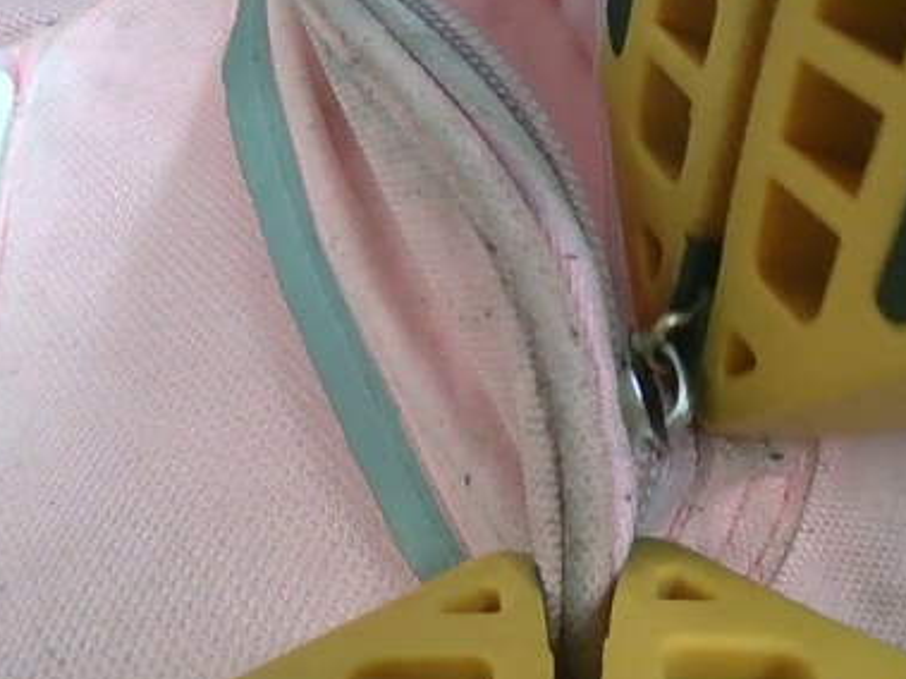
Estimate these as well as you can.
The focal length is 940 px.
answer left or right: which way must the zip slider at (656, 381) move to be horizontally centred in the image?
left
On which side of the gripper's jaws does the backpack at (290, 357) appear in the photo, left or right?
left
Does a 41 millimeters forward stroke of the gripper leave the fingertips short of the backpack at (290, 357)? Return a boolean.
true
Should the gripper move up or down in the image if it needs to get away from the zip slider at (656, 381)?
down
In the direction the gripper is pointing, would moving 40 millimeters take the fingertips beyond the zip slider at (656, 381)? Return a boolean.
true
